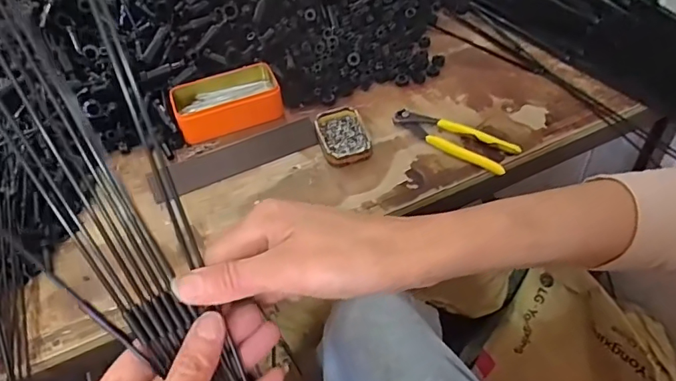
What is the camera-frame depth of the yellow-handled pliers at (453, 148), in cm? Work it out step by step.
Edge pixels: (401, 109), (519, 154)
Actual span parallel to the image plane ≈ 16.2 cm
Span in the image = √((519 - 401)² + (154 - 109)²) = 126 px
Focal length ≈ 510 px
Depth = focal length × actual span / span in the image = 510 × 16.2 / 126 = 65.6 cm
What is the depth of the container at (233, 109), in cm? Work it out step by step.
Edge pixels: (174, 118), (280, 85)
Actual span parallel to the image plane ≈ 15.4 cm
Span in the image = √((280 - 174)² + (118 - 85)²) = 111 px
Depth = focal length × actual span / span in the image = 510 × 15.4 / 111 = 70.8 cm
